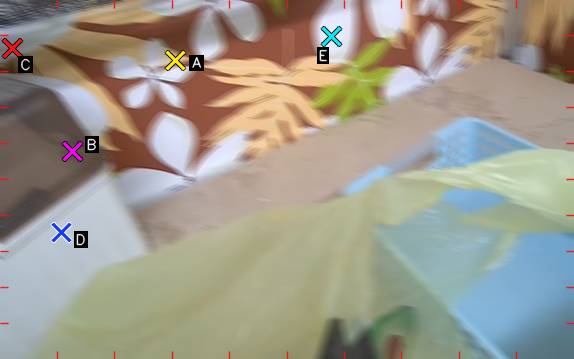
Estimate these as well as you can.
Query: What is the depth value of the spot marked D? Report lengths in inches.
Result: about 14.5 inches
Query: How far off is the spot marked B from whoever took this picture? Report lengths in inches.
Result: about 14.2 inches
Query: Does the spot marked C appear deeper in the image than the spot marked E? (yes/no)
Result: no
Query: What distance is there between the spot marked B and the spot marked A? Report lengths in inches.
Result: about 7.8 inches
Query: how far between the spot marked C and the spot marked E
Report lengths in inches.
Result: about 16.1 inches
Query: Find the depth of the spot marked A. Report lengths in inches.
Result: about 19.7 inches
